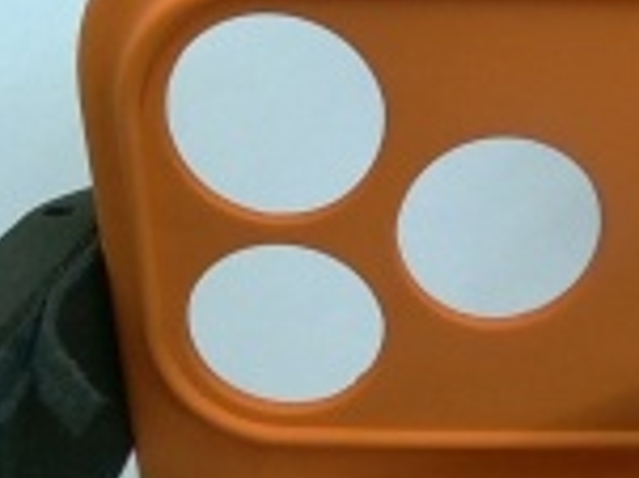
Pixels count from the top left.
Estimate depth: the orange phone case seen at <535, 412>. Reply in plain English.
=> Measured from the camera, the orange phone case seen at <535, 412> is 84 millimeters away.
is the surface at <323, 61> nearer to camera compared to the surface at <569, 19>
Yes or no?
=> No.
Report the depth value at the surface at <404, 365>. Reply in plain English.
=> The surface at <404, 365> sits 84 millimeters from the camera.
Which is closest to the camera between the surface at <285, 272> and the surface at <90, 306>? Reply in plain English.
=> Of the surface at <285, 272> and the surface at <90, 306>, the lower depth value goes to the surface at <90, 306>.
